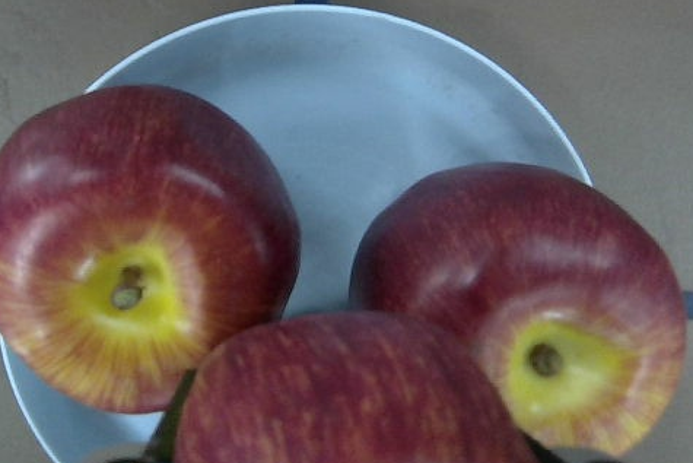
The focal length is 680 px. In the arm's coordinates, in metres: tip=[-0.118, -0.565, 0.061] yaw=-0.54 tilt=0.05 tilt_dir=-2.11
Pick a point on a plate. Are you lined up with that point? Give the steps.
Plate: pixel (364, 100)
Spot straight below the gripper: (308, 310)
Offset right in the image ≈ 0.017 m
Offset up in the image ≈ 0.067 m
Image right, in the arm's axes = (cos(yaw), sin(yaw)) = (cos(-0.54), sin(-0.54)) = (0.858, -0.514)
Image up, in the arm's axes = (-sin(yaw), cos(yaw)) = (0.514, 0.858)
Move = offset right * image right + offset up * image up = 0.017 * (0.858, -0.514) + 0.067 * (0.514, 0.858) = (0.049, 0.049) m
Target = tip + move = (-0.118, -0.565) + (0.049, 0.049) = (-0.069, -0.516) m
Distance to move = sqrt(0.049^2 + 0.049^2) = 0.069 m
Lined up (within 0.02 m)? 0.069 >= 0.02, so no
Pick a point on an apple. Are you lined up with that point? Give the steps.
Apple: pixel (133, 231)
Spot straight below the gripper: (308, 310)
Offset right in the image ≈ -0.039 m
Offset up in the image ≈ 0.046 m
Image right, in the arm's axes = (cos(yaw), sin(yaw)) = (cos(-0.54), sin(-0.54)) = (0.858, -0.514)
Image up, in the arm's axes = (-sin(yaw), cos(yaw)) = (0.514, 0.858)
Move = offset right * image right + offset up * image up = -0.039 * (0.858, -0.514) + 0.046 * (0.514, 0.858) = (-0.010, 0.060) m
Target = tip + move = (-0.118, -0.565) + (-0.010, 0.060) = (-0.128, -0.505) m
Distance to move = sqrt((-0.010)^2 + 0.060^2) = 0.061 m
Lined up (within 0.02 m)? 0.061 >= 0.02, so no
